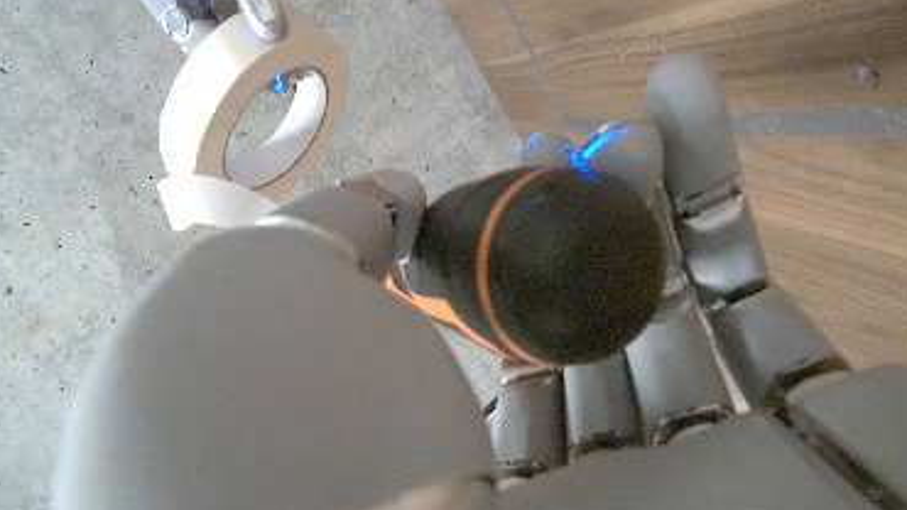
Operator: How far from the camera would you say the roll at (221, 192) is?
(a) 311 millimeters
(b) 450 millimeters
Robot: a
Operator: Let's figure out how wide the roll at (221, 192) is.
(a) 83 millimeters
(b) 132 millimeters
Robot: b
